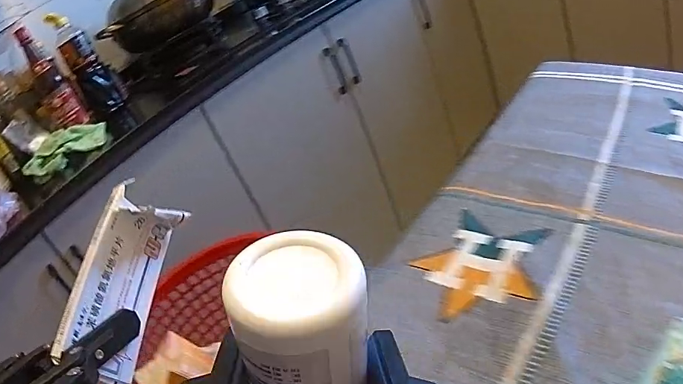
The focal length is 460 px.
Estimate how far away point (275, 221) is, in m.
1.058
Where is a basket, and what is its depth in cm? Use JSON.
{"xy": [193, 295], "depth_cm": 46.7}
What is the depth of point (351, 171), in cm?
120.0
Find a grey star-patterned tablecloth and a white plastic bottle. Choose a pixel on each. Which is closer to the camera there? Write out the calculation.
Grey star-patterned tablecloth: at (647, 215), depth ≈ 27.2 cm
White plastic bottle: at (302, 326), depth ≈ 8.0 cm
Depths: 8.0 < 27.2
Answer: white plastic bottle
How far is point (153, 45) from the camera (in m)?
1.061
